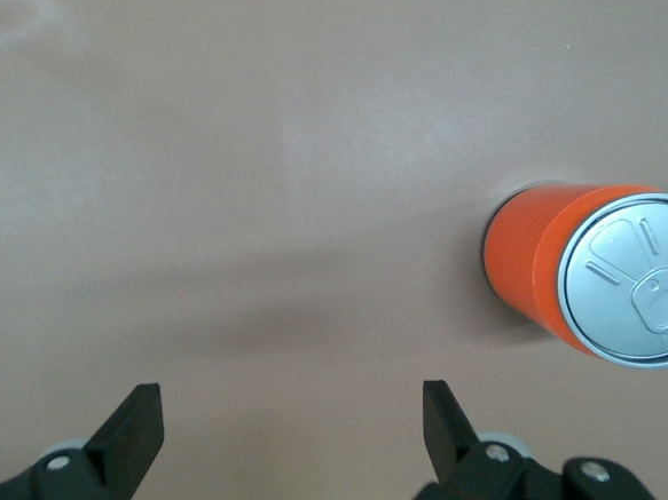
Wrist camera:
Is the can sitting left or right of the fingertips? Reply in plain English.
The can is positioned to the gripper's right.
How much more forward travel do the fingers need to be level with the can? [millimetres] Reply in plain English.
The fingertips would come level with the can after a forward move of 245 mm.
